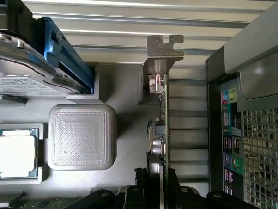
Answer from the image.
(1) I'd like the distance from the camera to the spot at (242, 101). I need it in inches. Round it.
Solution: approx. 7 inches
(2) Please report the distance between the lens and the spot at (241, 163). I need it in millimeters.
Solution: approx. 172 millimeters
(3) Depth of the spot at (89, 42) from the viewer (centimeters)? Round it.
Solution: approx. 23 centimeters
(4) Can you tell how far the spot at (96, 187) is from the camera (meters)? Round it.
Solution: approx. 0.21 meters
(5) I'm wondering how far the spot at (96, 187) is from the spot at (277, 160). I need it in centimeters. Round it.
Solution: approx. 18 centimeters
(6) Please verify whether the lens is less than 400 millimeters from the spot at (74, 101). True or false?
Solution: true
